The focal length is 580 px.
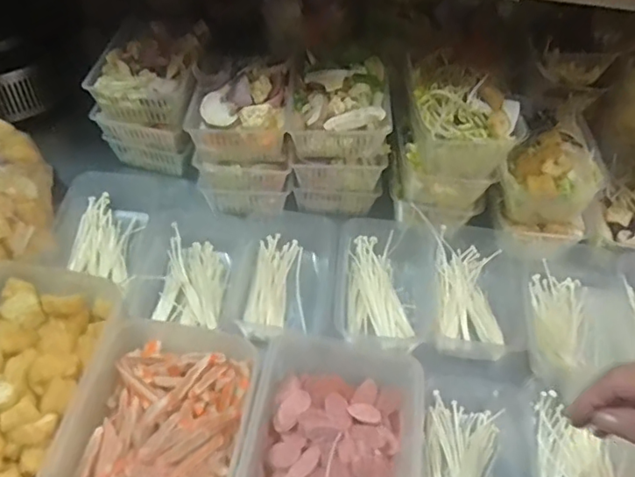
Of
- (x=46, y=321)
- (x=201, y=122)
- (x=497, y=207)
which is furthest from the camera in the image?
(x=497, y=207)

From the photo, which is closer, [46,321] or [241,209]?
[46,321]

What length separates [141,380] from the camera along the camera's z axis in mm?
545

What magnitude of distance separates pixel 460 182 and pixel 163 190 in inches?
14.20

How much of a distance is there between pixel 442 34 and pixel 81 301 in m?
0.493

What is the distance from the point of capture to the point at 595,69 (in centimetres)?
65.8

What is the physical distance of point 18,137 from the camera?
2.259 feet

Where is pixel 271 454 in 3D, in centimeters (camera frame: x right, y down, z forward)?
(-4.2, 19.6, 52.1)

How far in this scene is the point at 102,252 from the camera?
2.188 ft

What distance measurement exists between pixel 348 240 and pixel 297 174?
9.9 cm

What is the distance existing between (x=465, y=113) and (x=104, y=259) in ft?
1.421

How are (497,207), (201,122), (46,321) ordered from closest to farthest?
(46,321) < (201,122) < (497,207)

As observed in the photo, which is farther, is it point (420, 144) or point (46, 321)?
point (420, 144)

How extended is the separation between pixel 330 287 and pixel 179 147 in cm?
25.5

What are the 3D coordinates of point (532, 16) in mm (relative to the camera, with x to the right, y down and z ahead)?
(237, -245, 636)

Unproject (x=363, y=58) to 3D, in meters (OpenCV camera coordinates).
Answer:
(0.054, -0.210, 0.671)

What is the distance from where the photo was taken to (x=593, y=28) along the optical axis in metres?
0.635

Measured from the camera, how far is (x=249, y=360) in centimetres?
55.3

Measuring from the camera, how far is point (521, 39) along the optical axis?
26.21 inches

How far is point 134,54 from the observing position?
2.202ft

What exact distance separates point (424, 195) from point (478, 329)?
0.157 metres

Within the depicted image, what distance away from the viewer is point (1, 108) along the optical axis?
0.763 m

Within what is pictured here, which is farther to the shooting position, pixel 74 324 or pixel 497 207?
pixel 497 207
